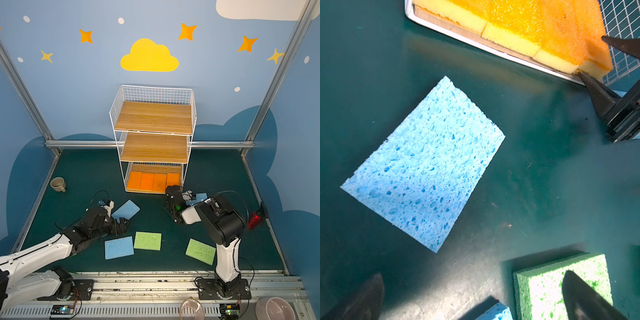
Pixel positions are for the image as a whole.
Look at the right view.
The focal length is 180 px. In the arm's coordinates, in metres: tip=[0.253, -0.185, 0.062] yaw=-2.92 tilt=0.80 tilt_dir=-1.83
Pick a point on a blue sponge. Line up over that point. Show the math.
Blue sponge: at (424, 163)
Spot straight below the gripper: (439, 262)
Error right in the picture ≈ -0.019 m
Error up in the picture ≈ 0.069 m
Picture right, in the arm's axes = (cos(yaw), sin(yaw)) = (cos(-2.92), sin(-2.92)) = (-0.976, -0.220)
Picture up, in the arm's axes = (-sin(yaw), cos(yaw)) = (0.220, -0.976)
Move = error right * picture right + error up * picture up = -0.019 * (-0.976, -0.220) + 0.069 * (0.220, -0.976) = (0.034, -0.063) m
Goal = tip + move = (0.253, -0.185) + (0.034, -0.063) = (0.287, -0.248) m
Distance to move = sqrt(0.034^2 + (-0.063)^2) = 0.072 m
Already lined up (within 0.02 m)? 0.072 >= 0.02, so no
